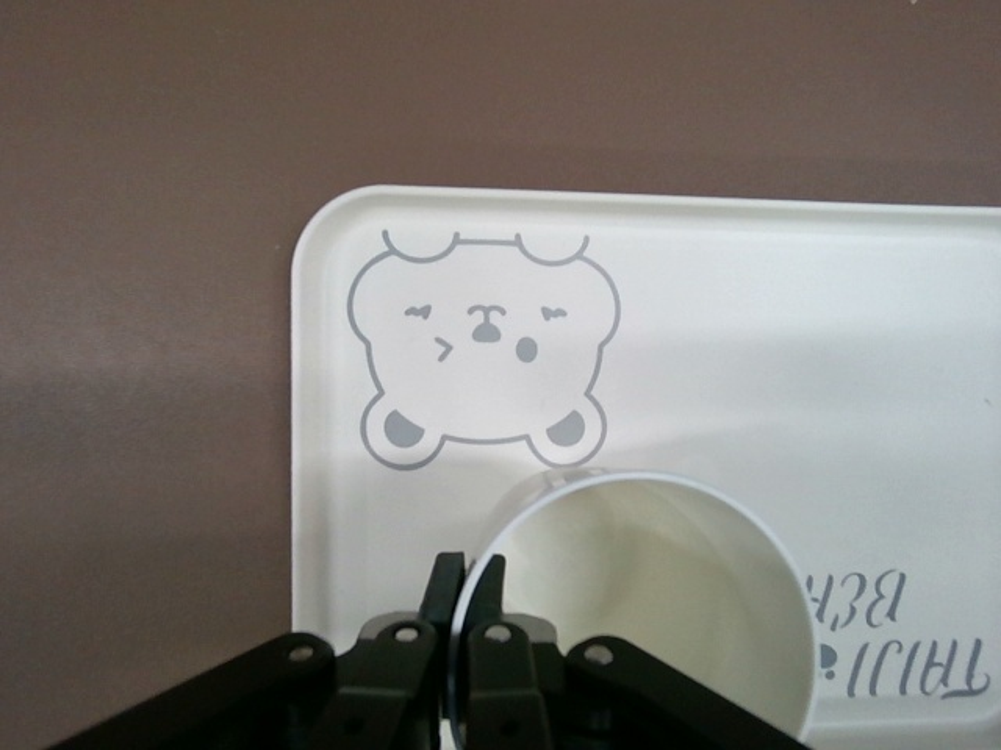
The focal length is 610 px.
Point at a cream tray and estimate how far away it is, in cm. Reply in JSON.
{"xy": [751, 314], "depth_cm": 24.1}
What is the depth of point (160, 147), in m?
0.22
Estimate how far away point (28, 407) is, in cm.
22.0
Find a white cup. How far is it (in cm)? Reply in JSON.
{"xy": [657, 602], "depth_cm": 19.7}
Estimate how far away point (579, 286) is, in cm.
23.4
